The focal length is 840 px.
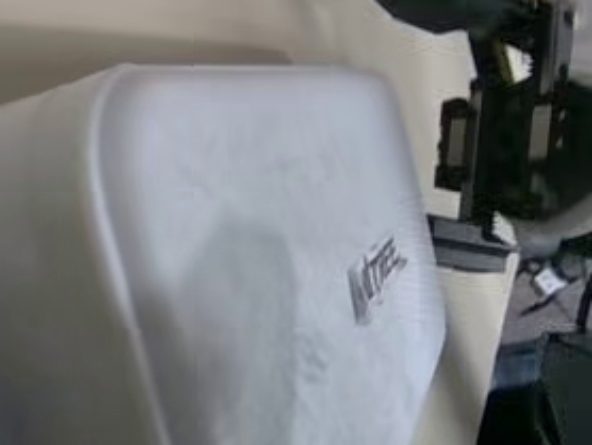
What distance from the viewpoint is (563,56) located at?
31.0 centimetres

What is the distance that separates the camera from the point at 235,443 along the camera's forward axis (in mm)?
85

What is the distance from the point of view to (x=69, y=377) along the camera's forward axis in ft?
0.263

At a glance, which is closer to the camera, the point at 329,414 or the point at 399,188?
the point at 329,414

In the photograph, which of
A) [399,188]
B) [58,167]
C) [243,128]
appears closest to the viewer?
[58,167]

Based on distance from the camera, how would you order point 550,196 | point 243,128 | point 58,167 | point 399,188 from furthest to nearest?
point 550,196
point 399,188
point 243,128
point 58,167

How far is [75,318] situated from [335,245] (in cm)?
6.6

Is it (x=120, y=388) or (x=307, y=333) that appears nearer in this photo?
(x=120, y=388)

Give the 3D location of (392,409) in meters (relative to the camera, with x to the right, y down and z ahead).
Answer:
(0.017, 0.034, 0.153)

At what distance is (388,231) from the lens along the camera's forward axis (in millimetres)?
171

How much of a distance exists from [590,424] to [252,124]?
56 mm

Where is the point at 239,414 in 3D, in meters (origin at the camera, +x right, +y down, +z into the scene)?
(-0.006, 0.020, 0.088)

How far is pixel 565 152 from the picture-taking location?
301 mm

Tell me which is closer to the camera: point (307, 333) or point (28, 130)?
point (28, 130)

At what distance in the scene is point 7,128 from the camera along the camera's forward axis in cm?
8.3

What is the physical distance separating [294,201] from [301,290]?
14 mm

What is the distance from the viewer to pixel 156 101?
0.087 metres

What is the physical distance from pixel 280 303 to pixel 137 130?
0.116 ft

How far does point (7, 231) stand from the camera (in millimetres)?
80

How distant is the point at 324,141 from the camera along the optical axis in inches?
5.67

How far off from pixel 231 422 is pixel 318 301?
0.138 ft

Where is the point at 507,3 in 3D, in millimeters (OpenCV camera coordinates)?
(70, -73, 298)

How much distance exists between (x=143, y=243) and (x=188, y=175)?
14 mm
